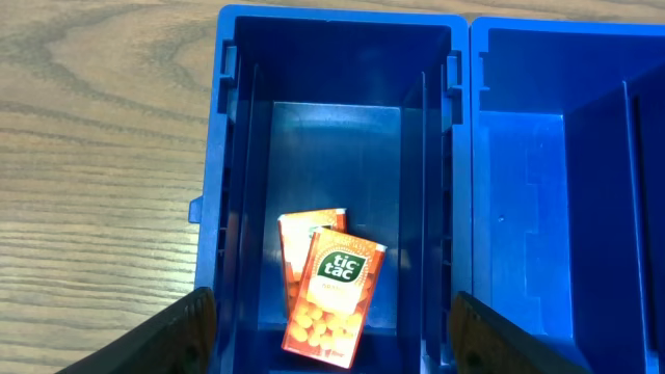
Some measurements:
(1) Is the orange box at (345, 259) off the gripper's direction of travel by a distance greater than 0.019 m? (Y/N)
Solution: Y
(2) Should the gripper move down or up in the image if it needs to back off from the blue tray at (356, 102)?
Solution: down
